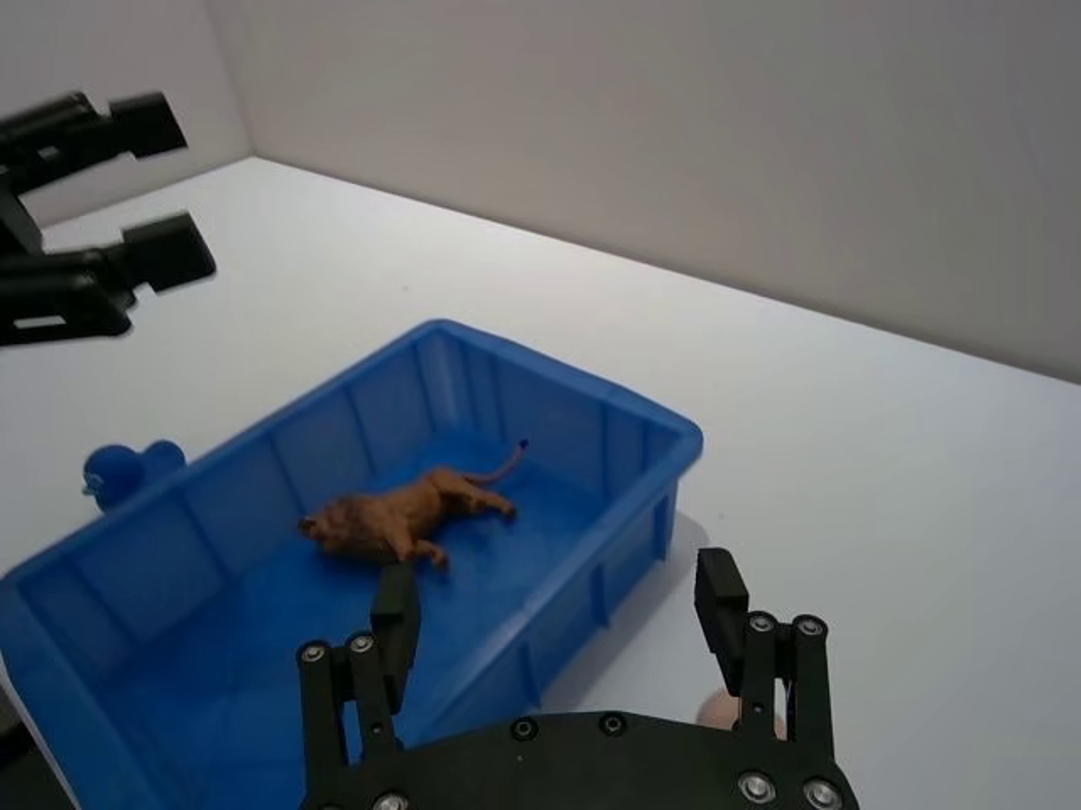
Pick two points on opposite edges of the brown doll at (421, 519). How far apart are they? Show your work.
Actual span ≈ 4.2 cm
Opposite edges: (410, 484), (436, 564)
Span in pixels = √((436 - 410)² + (564 - 484)²) = 84 px
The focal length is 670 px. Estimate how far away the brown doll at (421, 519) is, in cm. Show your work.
Depth = focal length × actual span / span in pixels = 670 × 4.2 / 84 = 33.5 cm
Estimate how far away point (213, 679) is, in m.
0.29
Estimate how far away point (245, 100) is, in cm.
84.9
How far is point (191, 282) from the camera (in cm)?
19.3
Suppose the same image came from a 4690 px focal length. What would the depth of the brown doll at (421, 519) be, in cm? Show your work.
Depth = focal length × actual span / span in pixels = 4690 × 4.2 / 84 = 234.5 cm
